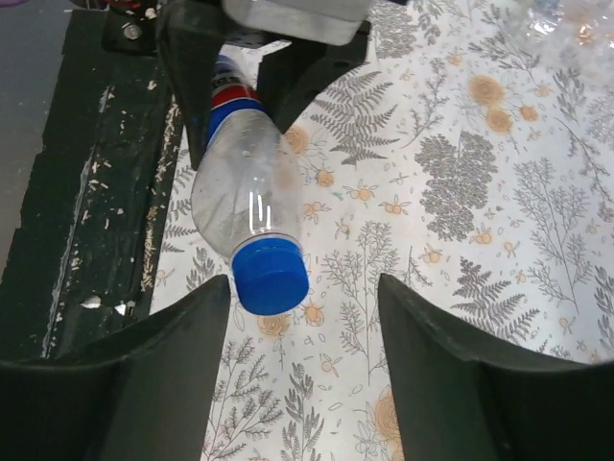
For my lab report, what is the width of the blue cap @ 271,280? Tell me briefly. Looks like 2.8 cm.
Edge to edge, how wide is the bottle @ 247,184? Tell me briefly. Maybe 5.4 cm.
